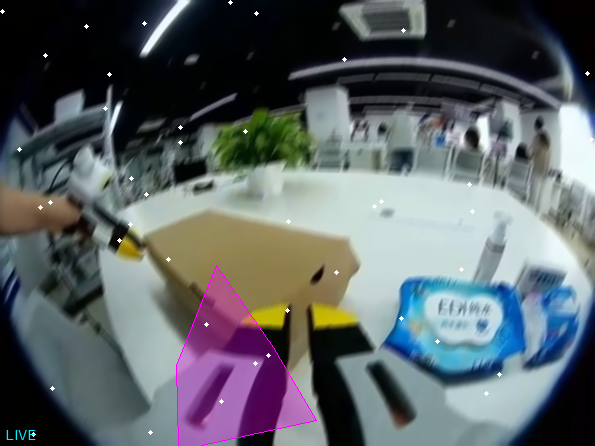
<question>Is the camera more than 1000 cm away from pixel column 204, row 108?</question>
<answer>No.</answer>
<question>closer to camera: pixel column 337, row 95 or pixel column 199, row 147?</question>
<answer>pixel column 337, row 95</answer>
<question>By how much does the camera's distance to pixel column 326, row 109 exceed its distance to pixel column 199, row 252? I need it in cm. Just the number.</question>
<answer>471</answer>
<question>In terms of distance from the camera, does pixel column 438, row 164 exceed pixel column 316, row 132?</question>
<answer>No.</answer>
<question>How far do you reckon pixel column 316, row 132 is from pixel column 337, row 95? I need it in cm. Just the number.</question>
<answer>129</answer>
